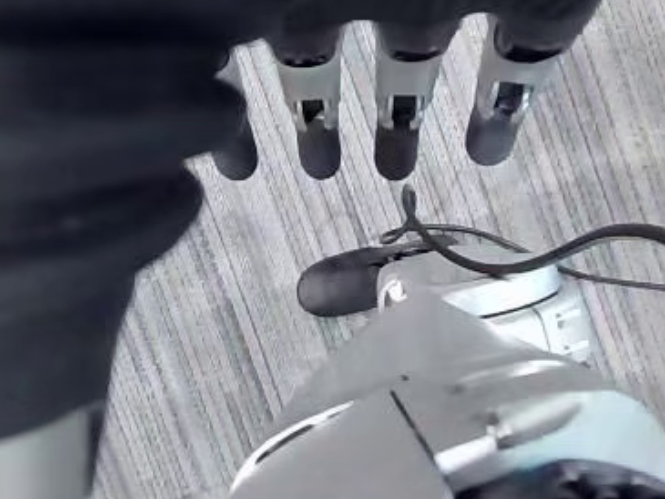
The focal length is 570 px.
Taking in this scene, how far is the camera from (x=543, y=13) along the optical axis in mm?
96

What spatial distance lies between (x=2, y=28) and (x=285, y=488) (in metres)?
0.107

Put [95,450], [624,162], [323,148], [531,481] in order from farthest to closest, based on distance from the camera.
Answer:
[624,162] > [323,148] > [531,481] > [95,450]

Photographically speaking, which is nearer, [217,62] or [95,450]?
[217,62]

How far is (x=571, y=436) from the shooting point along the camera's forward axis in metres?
0.113

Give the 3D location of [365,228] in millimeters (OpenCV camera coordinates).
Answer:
(34, -22, 602)

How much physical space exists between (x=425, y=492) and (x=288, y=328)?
520 mm

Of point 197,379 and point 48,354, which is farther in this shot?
point 197,379

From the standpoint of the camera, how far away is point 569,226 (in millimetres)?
617

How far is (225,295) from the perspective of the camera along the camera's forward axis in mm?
617

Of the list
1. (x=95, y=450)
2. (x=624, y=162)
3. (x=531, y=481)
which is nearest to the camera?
(x=95, y=450)

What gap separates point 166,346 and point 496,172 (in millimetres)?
403

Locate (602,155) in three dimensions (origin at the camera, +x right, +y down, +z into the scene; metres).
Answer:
(0.280, -0.098, 0.607)

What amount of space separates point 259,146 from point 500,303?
0.307 m

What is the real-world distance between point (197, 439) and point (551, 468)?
0.596m

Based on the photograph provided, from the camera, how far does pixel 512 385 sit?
129 mm

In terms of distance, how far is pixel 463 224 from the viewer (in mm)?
619

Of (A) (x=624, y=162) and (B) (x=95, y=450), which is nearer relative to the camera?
(B) (x=95, y=450)

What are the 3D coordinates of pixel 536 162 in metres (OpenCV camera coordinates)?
(0.213, -0.091, 0.609)

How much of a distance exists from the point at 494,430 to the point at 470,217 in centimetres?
52.0

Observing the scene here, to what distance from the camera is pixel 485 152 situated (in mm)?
175

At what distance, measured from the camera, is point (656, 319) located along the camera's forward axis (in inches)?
24.16

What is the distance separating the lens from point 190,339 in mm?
627
